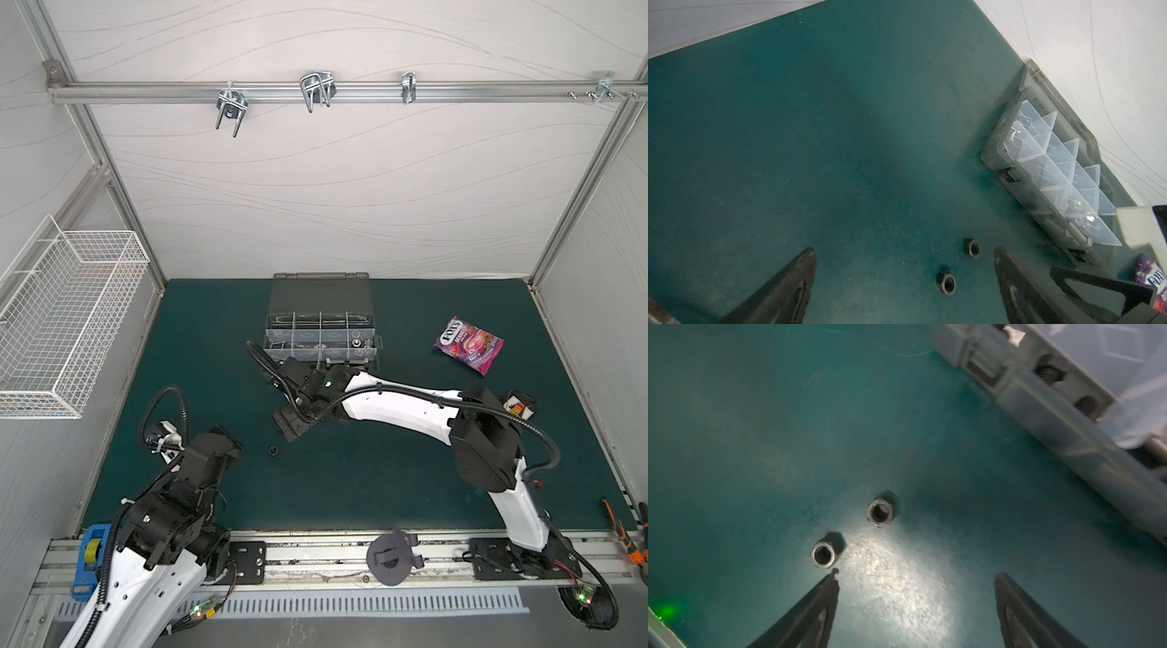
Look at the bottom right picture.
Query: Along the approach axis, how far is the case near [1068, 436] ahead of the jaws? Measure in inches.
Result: Approximately 2.4 inches.
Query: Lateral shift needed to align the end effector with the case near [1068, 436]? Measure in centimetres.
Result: From here, 10.6 centimetres to the right.
